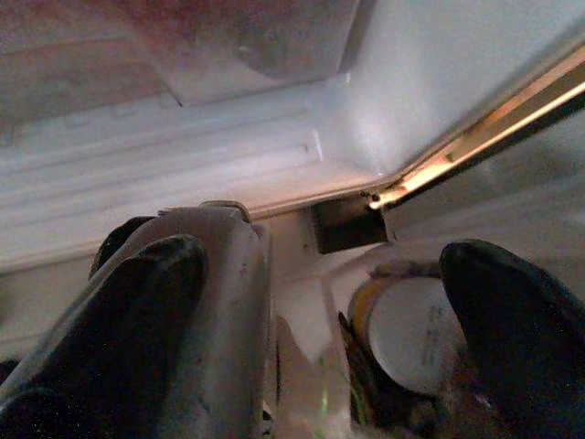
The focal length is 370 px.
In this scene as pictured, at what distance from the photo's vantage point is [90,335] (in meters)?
0.06

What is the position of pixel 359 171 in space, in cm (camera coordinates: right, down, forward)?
(6.7, -4.6, 37.8)

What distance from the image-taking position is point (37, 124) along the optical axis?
0.36 metres

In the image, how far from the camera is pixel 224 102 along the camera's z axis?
362 millimetres

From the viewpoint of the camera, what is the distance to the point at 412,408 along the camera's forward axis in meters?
0.23

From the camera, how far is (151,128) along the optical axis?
1.186 feet

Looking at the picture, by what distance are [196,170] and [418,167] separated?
8.29 inches

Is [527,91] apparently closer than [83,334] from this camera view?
No

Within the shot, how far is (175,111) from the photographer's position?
14.18 inches

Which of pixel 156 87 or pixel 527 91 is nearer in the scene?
pixel 527 91

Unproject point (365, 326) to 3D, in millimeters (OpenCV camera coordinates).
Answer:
(50, 77, 262)

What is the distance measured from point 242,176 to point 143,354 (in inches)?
12.53

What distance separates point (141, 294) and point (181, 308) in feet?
0.06

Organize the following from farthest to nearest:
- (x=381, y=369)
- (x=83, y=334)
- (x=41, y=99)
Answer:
(x=41, y=99) → (x=381, y=369) → (x=83, y=334)

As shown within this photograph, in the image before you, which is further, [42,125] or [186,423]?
[42,125]

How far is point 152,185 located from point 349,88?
0.22 meters

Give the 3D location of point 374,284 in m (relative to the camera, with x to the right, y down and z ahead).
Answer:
(0.063, 0.053, 0.290)

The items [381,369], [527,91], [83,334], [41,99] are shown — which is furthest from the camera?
[41,99]

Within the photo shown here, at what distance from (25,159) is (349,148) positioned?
32.2 cm

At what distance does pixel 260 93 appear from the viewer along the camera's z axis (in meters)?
0.36

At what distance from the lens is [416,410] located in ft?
0.76

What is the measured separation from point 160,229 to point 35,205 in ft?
1.04

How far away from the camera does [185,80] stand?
352mm
